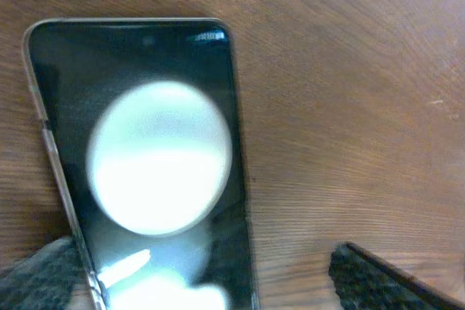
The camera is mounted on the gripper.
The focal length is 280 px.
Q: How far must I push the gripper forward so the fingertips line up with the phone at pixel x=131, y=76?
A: ~2.4cm
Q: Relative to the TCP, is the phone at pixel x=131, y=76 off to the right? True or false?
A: False
